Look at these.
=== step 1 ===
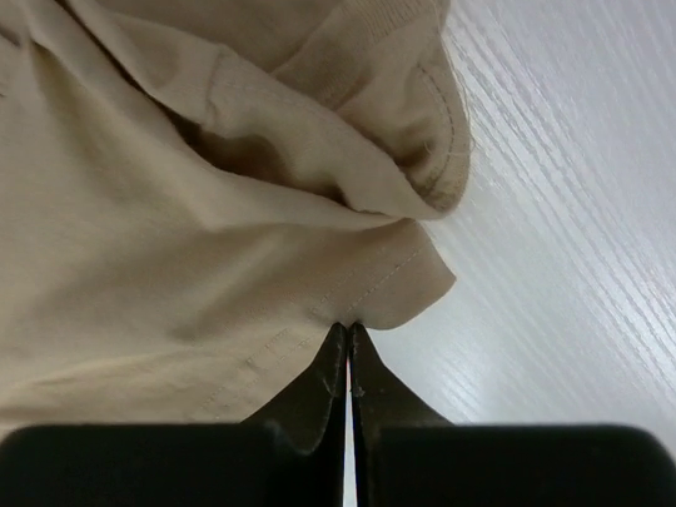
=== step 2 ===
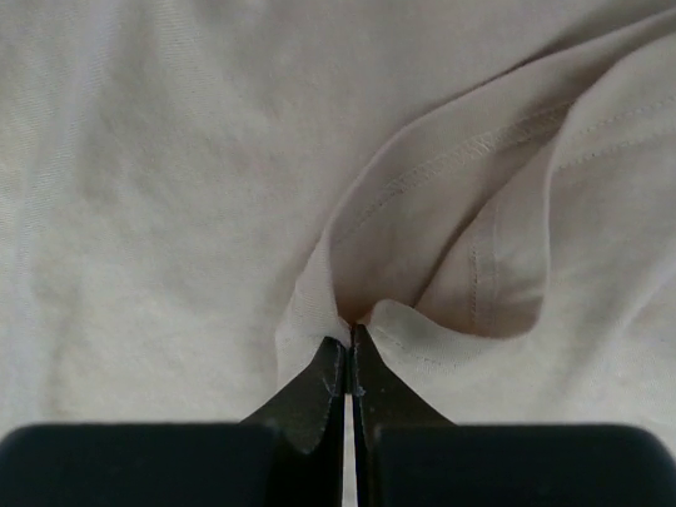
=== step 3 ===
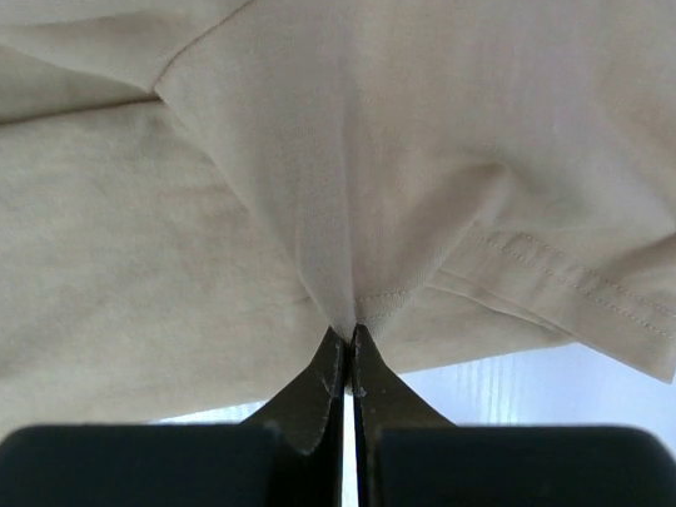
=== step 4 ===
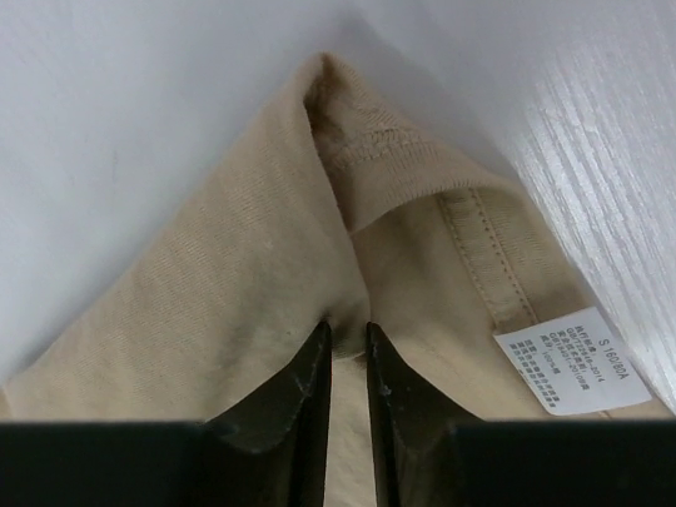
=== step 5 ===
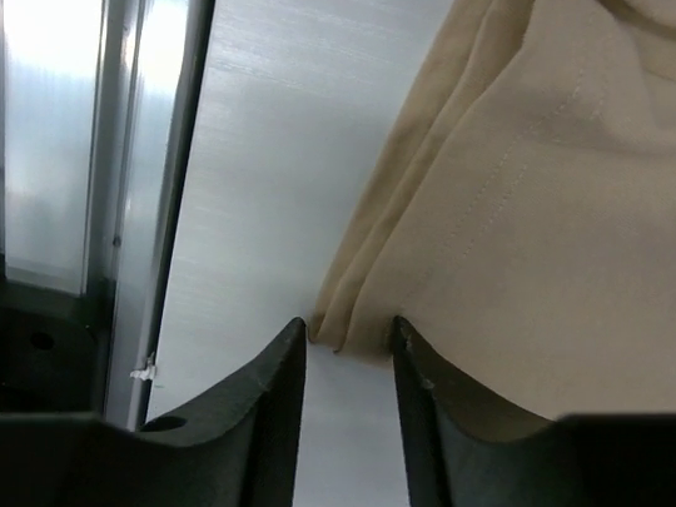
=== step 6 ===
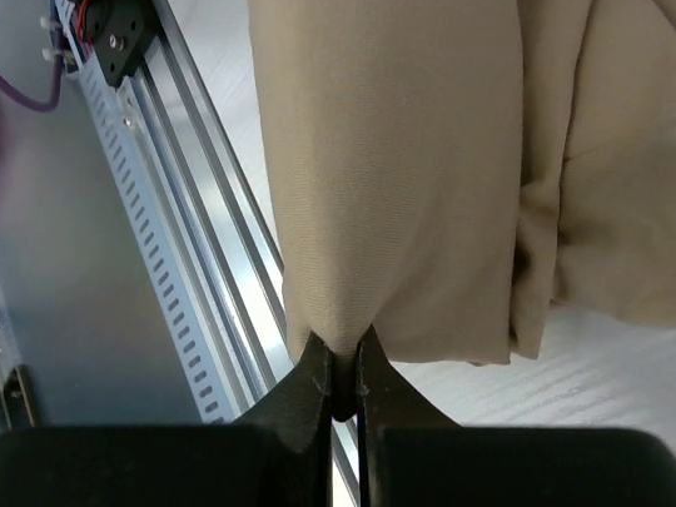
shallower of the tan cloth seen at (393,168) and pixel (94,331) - The tan cloth seen at (393,168).
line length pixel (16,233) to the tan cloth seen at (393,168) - 0.58m.
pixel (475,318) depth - 0.16m.
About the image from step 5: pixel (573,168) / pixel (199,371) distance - 0.13m.
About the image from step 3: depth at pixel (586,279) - 0.18m.
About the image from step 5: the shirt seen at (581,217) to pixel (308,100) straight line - 0.08m.
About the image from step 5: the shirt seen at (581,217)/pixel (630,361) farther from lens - Pixel (630,361).
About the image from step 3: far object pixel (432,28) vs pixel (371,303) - Pixel (371,303).
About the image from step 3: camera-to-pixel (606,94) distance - 0.15m.
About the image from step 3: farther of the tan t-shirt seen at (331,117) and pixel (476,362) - Pixel (476,362).
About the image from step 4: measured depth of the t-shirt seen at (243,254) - 0.14m.
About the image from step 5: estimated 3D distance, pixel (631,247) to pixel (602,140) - 0.03m.
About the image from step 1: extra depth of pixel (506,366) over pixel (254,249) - 0.04m.
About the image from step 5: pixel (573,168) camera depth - 0.12m.
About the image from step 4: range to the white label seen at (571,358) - 0.14m.
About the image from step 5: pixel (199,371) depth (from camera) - 0.16m.
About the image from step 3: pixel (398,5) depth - 0.14m.
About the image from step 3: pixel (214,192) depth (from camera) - 0.15m.
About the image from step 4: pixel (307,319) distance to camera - 0.15m.
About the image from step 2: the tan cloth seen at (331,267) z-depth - 0.15m.
